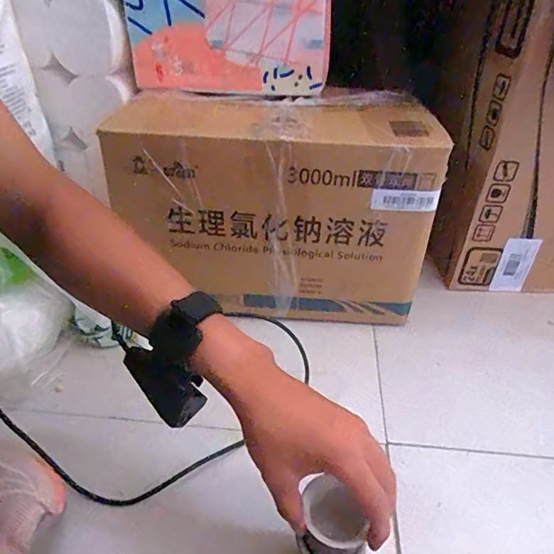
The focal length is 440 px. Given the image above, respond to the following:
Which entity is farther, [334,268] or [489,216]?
[489,216]

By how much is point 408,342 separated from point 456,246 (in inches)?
7.25

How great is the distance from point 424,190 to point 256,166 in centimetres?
19.7

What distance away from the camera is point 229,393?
0.312m

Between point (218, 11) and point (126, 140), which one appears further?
point (218, 11)

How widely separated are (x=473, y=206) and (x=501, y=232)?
0.188 feet

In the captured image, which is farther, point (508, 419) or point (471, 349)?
point (471, 349)

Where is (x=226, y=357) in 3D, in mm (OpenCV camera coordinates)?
(-36, 58, 315)

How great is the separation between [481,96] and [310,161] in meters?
0.271

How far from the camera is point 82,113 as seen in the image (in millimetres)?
633

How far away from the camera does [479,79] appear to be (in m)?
0.583

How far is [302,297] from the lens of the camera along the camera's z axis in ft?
1.998

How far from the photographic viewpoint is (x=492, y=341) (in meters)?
0.624

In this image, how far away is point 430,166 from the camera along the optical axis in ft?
1.615

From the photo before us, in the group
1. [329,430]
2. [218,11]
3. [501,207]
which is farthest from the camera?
[501,207]

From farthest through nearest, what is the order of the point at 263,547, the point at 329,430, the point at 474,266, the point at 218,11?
the point at 474,266
the point at 218,11
the point at 263,547
the point at 329,430

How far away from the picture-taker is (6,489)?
1.204ft

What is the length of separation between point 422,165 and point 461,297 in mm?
293

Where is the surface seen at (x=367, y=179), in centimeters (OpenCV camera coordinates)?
(10.4, -11.2, 50.5)

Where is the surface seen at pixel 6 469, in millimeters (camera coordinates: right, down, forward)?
(-234, 167, 381)

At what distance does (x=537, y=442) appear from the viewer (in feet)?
1.585

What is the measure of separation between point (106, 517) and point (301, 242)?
0.361m

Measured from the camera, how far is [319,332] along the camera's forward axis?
2.032 feet
